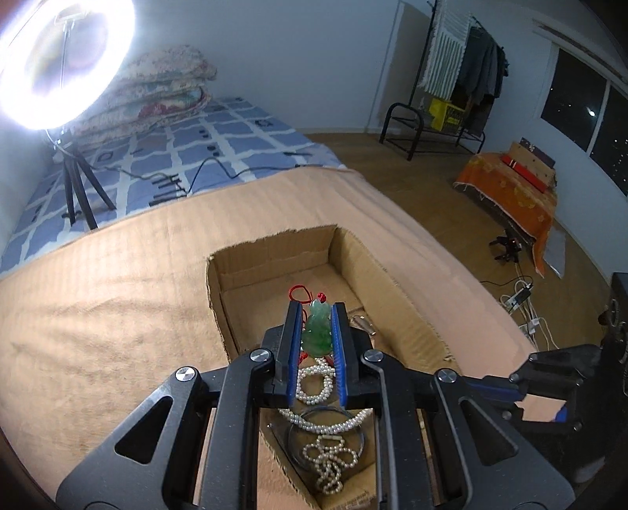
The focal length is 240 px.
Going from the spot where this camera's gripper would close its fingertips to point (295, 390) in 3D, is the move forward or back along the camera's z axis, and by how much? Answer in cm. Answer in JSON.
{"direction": "back", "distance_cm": 5.8}

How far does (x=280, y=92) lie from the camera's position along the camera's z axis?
135.0 centimetres

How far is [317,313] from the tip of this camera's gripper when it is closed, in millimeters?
11

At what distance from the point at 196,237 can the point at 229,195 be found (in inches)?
4.63

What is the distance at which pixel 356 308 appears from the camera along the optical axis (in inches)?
11.11

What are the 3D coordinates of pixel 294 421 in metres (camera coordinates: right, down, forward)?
(-0.017, 0.151, 0.170)

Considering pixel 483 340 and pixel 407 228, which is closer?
pixel 483 340

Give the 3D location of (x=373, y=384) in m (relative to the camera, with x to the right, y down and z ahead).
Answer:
(0.020, 0.045, 0.070)

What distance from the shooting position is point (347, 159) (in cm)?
145.3

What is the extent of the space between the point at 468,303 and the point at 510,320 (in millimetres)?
110

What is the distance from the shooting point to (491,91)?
1320mm

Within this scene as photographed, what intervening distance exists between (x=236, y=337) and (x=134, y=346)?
0.126 meters

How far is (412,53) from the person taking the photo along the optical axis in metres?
1.510

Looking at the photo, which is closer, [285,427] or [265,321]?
[285,427]

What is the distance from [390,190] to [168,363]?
4.176ft

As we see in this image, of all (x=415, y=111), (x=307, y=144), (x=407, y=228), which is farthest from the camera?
(x=415, y=111)

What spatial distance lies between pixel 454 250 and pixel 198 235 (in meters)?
1.014

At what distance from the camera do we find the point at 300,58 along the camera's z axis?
1219 millimetres

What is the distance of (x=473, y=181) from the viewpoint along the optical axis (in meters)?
1.304

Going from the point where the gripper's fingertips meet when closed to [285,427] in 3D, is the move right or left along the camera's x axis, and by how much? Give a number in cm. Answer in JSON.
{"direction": "left", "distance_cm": 2.6}

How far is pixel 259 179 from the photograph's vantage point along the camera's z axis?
1.511 feet

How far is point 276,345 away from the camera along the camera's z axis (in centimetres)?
8.7

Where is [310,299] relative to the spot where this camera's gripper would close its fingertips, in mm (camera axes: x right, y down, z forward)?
(-4, 26, 152)

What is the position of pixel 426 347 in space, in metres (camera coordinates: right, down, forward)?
(0.112, 0.100, 0.211)

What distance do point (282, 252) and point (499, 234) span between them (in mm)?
1412

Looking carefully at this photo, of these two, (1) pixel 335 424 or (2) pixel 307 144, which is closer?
(1) pixel 335 424

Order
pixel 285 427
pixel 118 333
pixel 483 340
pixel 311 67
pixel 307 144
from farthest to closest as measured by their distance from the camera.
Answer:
pixel 311 67, pixel 307 144, pixel 483 340, pixel 118 333, pixel 285 427
